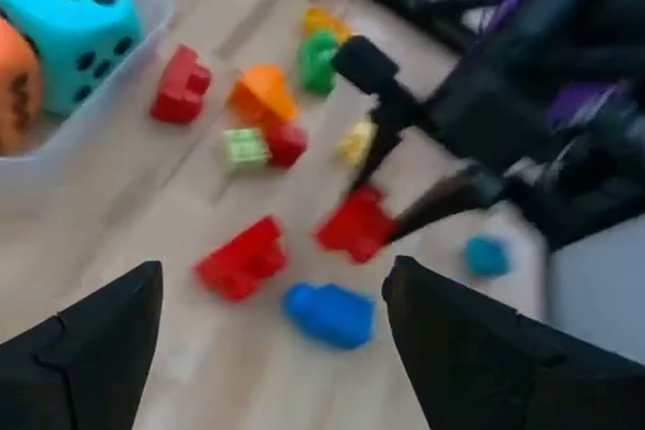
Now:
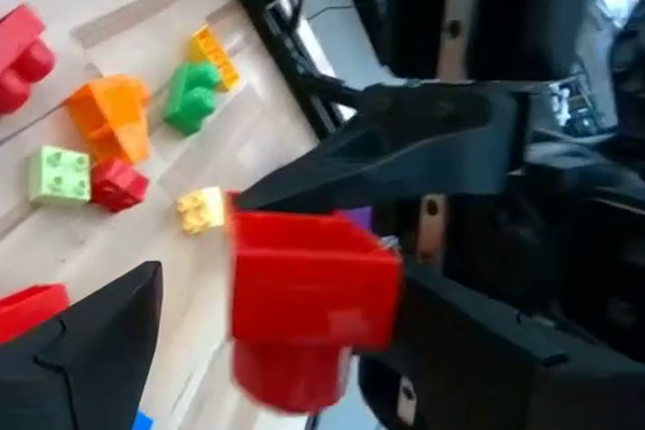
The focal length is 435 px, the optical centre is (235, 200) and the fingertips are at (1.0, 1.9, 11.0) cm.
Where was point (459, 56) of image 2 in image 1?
out of view
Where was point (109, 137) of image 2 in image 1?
[266, 112]
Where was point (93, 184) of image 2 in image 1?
[268, 145]
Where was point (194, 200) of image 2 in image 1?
[351, 138]
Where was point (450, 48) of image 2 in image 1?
out of view
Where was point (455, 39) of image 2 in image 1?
out of view
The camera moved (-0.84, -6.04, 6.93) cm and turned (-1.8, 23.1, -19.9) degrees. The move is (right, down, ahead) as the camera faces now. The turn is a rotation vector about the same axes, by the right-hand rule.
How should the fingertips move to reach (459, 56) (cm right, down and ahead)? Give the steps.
Match in image 1: out of view, so can't triangulate
Depth ~ 14.3 cm
Right of the camera ~ 7.5 cm
Down from the camera ~ -4.8 cm
From the fingertips = (right, down, depth) - fingertips = (7.5, -4.8, 14.3) - (1.0, 1.9, 11.0) = (6.5, -6.7, 3.3) cm
Between the fingers? no
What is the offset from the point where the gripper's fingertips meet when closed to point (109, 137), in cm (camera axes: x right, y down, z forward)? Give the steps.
Match in image 1: (266, 112)
Lens distortion: small
Corrected for the turn = (266, 112) rotated by (1.8, -23.1, 19.9) degrees = (121, 79)
Shift in y = 79 - 137 = -58 px
Pixels from centre = 79 - 200 = -121 px
Depth = (focal length * move down - pixels from centre * move ahead) / shift = (435 * (-6.04) - (-121) * 6.93) / (-58) = (-2627.4 - (-838.53)) / (-58) = -1788.87 / (-58) = 30.8 cm
Right of the camera = (x - centre x) * depth / focal length = (109 - 235) * 30.8 / 435 = -8.9 cm
Down from the camera = (y - centre y) * depth / focal length = (137 - 200) * 30.8 / 435 = -4.5 cm
From the fingertips = (right, down, depth) - fingertips = (-8.9, -4.5, 30.8) - (1.0, 1.9, 11.0) = (-9.9, -6.4, 19.8) cm
Between the fingers? no
